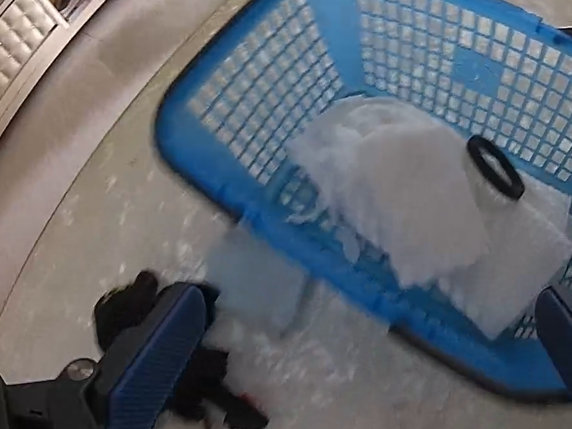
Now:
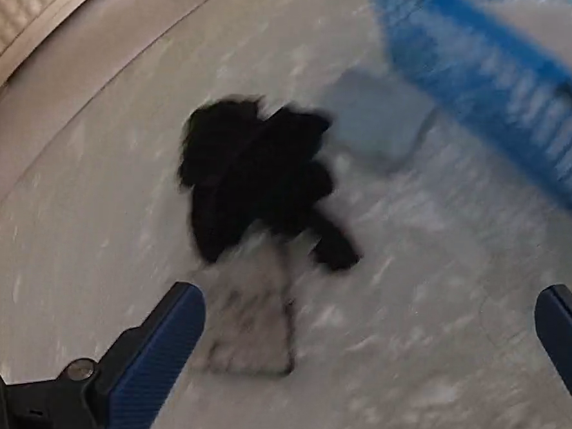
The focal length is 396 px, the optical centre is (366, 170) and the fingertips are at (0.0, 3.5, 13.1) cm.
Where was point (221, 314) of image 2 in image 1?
out of view
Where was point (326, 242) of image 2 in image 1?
[233, 412]
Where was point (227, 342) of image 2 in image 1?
out of view
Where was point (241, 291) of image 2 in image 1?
out of view
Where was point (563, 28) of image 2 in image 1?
[439, 155]
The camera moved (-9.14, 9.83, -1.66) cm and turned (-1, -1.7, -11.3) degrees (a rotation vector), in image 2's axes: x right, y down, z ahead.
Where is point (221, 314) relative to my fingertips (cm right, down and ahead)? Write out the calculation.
In image 1: out of view, so can't triangulate
Depth by eye ≈ 24.6 cm
Right of the camera ≈ -9.9 cm
Down from the camera ≈ 9.9 cm
Offset = (right, down, depth) - fingertips = (-9.9, 9.9, 24.6) - (0.0, 3.5, 13.1) = (-9.9, 6.4, 11.5) cm
Would closing now pinch that exact spot? no
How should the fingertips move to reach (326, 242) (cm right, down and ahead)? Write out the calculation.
In image 1: (233, 412)
Lens distortion: too large to triangulate
Depth by eye ≈ 25.2 cm
Right of the camera = (x - centre x) · depth / focal length = (326 - 366) · 25.2 / 396 = -2.5 cm
Down from the camera = (y - centre y) · depth / focal length = (242 - 170) · 25.2 / 396 = 4.6 cm
Offset = (right, down, depth) - fingertips = (-2.5, 4.6, 25.2) - (0.0, 3.5, 13.1) = (-2.5, 1.1, 12.1) cm
Would closing now pinch that exact spot? no
